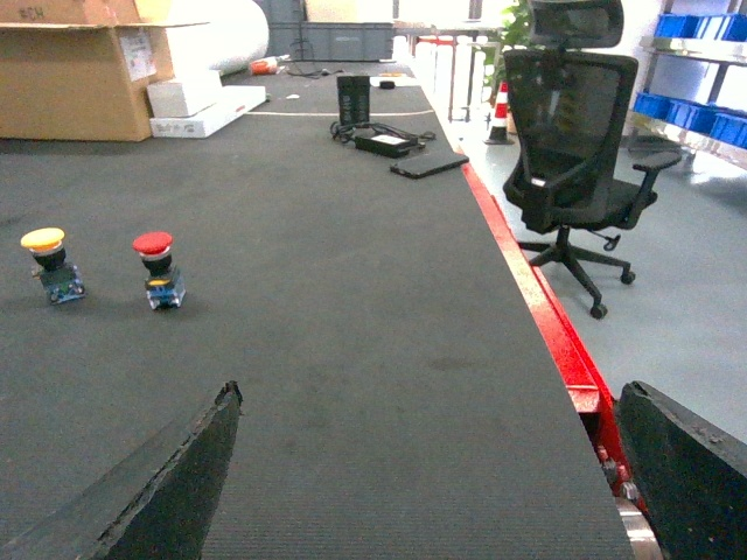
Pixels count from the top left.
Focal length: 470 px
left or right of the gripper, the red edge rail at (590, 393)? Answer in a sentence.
In the photo, the red edge rail at (590, 393) is found to the right of the gripper.

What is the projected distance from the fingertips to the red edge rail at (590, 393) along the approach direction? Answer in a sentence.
The forward offset of the red edge rail at (590, 393) from the gripper's fingertips along the gripper's axis is 10 inches.

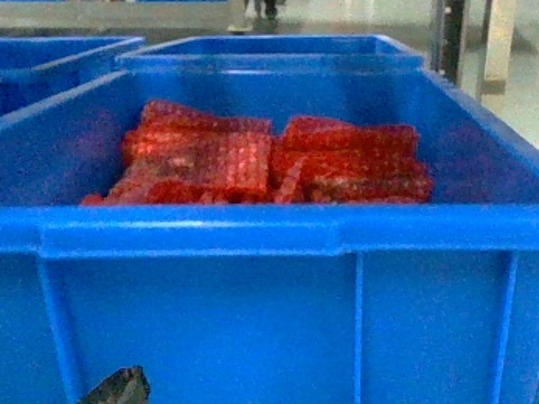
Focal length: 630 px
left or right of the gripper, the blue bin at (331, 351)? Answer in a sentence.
In the photo, the blue bin at (331, 351) is found to the left of the gripper.

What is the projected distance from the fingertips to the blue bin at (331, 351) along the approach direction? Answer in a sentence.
The forward offset of the blue bin at (331, 351) from the gripper's fingertips along the gripper's axis is 6 inches.

